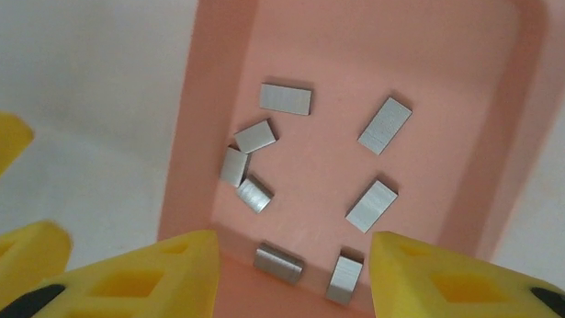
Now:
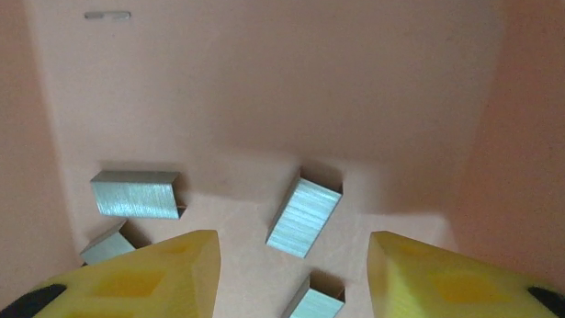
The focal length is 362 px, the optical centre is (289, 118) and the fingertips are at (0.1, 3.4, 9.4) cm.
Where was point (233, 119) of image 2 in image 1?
[356, 59]
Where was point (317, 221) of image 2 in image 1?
[393, 128]
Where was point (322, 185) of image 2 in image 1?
[401, 103]
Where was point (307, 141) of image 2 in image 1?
[397, 76]
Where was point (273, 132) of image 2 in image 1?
[378, 69]
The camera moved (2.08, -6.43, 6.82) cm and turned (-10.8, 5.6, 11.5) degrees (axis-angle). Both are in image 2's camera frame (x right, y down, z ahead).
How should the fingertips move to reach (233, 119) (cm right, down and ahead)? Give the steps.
Match in image 1: (356, 59)
Lens distortion: small
Without the rotation = (356, 59) rotated by (10.8, -5.6, -11.5) degrees = (302, -22)
Shift in y = -22 - 119 = -141 px
Pixels from centre = -22 - 118 = -140 px
Depth = (focal length × move down - pixels from centre × move ahead) / shift = (362 × (-6.43) - (-140) × 6.82) / (-141) = (-2327.66 - (-954.8)) / (-141) = -1372.86 / (-141) = 9.7 cm
Right of the camera = (x - centre x) × depth / focal length = (233 - 289) × 9.7 / 362 = -1.5 cm
Down from the camera = (y - centre y) × depth / focal length = (119 - 118) × 9.7 / 362 = 0.0 cm
Offset = (right, down, depth) - fingertips = (-1.5, 0.0, 9.7) - (0.1, 3.4, 9.4) = (-1.6, -3.4, 0.3) cm
Between the fingers? no
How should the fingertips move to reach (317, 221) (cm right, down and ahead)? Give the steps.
Match in image 1: (393, 128)
Lens distortion: small
Without the rotation = (393, 128) rotated by (10.8, -5.6, -11.5) degrees = (350, 43)
Shift in y = 43 - 221 = -178 px
Pixels from centre = 43 - 118 = -75 px
Depth = (focal length × move down - pixels from centre × move ahead) / shift = (362 × (-6.43) - (-75) × 6.82) / (-178) = (-2327.66 - (-511.5)) / (-178) = -1816.16 / (-178) = 10.2 cm
Right of the camera = (x - centre x) × depth / focal length = (317 - 289) × 10.2 / 362 = 0.8 cm
Down from the camera = (y - centre y) × depth / focal length = (221 - 118) × 10.2 / 362 = 2.9 cm
Offset = (right, down, depth) - fingertips = (0.8, 2.9, 10.2) - (0.1, 3.4, 9.4) = (0.7, -0.5, 0.8) cm
Between the fingers? maybe
